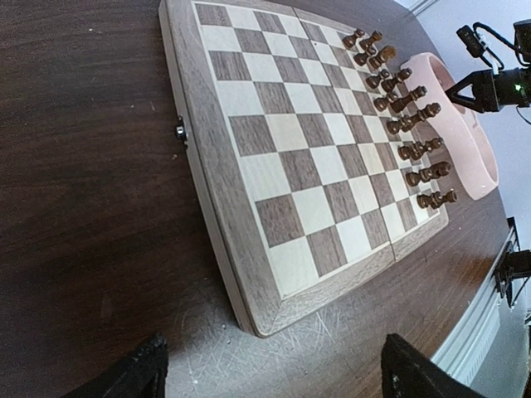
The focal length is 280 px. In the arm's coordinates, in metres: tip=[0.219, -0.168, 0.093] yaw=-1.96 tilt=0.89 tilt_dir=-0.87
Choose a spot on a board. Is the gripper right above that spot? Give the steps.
Board: at (299, 173)
Going straight down, the gripper lands at: (209, 328)
Offset right in the image ≈ 0.051 m
Offset up in the image ≈ 0.107 m
Image right, in the arm's axes = (cos(yaw), sin(yaw)) = (cos(-1.96), sin(-1.96)) = (-0.379, -0.925)
Image up, in the arm's axes = (-sin(yaw), cos(yaw)) = (0.925, -0.379)
Move = offset right × image right + offset up × image up = 0.051 × (-0.379, -0.925) + 0.107 × (0.925, -0.379) = (0.080, -0.088) m
Target = tip + move = (0.219, -0.168) + (0.080, -0.088) = (0.299, -0.256) m
Length of the move = √(0.080² + (-0.088)²) = 0.119 m
Lined up (within 0.02 m)? 0.119 ≥ 0.02, so no
